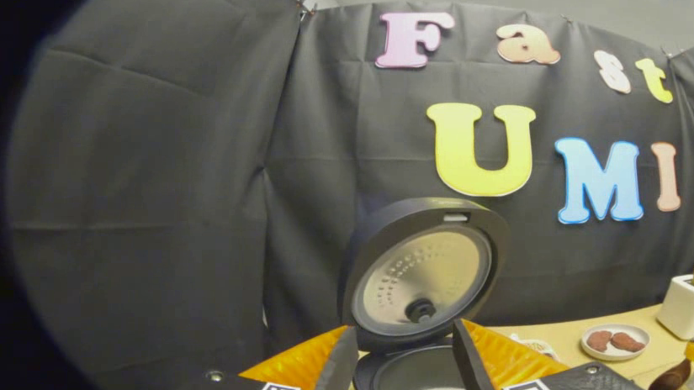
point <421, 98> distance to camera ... 0.815 metres
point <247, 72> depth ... 0.814 metres
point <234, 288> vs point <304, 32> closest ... point <234, 288>
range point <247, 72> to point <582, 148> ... 1.199 metres
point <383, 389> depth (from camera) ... 0.274 metres
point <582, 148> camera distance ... 0.629 metres
